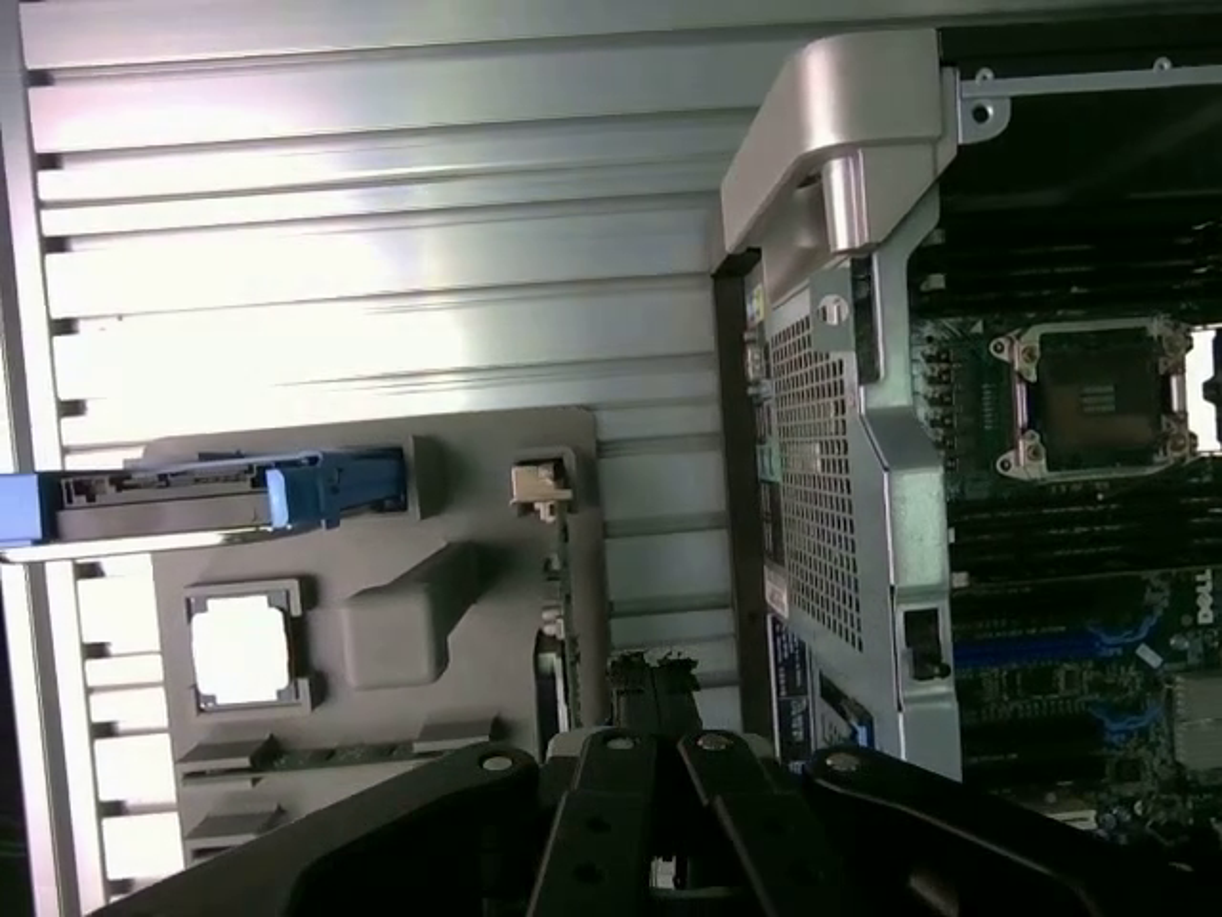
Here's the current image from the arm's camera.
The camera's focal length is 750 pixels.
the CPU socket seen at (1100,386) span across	8 centimeters
